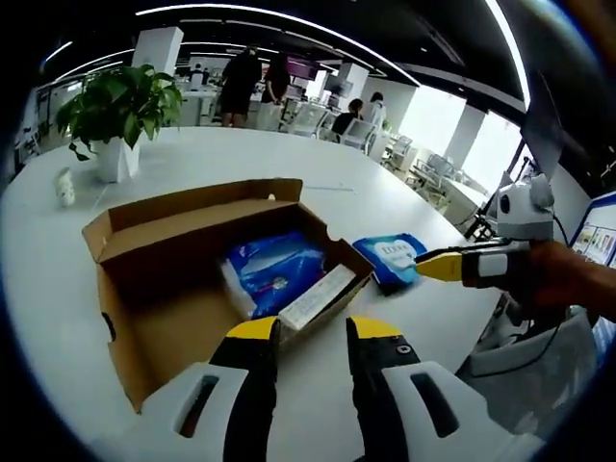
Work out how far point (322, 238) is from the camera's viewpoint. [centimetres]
28.5 centimetres

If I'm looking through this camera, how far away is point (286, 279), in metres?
0.239 metres

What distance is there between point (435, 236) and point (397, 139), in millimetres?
4461 millimetres

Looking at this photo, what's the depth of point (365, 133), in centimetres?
283.2 centimetres

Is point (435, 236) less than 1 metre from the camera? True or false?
True

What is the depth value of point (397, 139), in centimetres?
418.5 centimetres

